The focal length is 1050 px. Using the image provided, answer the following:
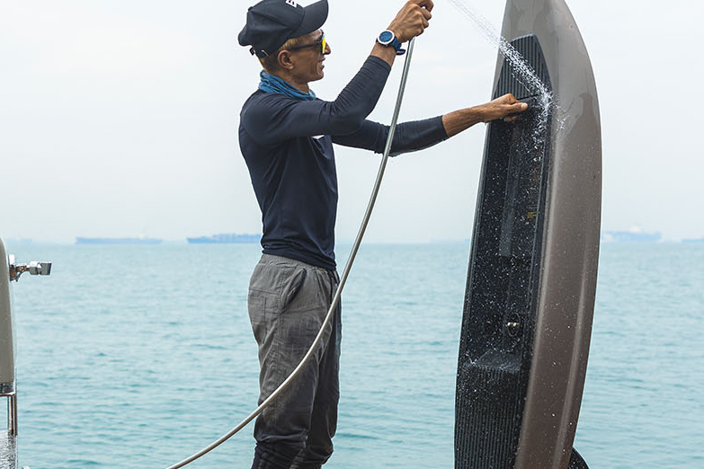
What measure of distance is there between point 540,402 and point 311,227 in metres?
0.76

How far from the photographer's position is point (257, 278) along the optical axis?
2816mm

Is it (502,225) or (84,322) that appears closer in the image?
(502,225)

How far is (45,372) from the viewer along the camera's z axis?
69.0ft

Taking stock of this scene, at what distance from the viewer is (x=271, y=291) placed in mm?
2770

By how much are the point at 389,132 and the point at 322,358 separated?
2.09ft

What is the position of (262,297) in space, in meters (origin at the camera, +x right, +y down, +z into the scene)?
(-0.24, 0.17, 2.79)

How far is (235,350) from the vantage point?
2743 cm

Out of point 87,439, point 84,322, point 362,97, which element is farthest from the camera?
point 84,322

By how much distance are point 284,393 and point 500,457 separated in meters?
0.63

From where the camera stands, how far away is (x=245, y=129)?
2832mm

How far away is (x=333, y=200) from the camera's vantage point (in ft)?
9.51

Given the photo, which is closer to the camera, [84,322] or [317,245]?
[317,245]

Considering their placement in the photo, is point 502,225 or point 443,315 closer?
point 502,225

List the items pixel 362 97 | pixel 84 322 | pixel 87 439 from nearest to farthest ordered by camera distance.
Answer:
pixel 362 97 → pixel 87 439 → pixel 84 322

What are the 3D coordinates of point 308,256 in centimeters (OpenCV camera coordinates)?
(-12, 6, 282)

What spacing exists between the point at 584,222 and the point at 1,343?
156 cm

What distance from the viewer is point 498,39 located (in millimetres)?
3292

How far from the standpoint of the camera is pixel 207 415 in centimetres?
1738

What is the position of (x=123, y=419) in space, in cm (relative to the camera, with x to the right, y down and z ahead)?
(-371, 300, 1682)

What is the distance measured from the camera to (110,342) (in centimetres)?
2725

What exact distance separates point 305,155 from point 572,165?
2.35 ft

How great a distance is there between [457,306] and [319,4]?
106 ft
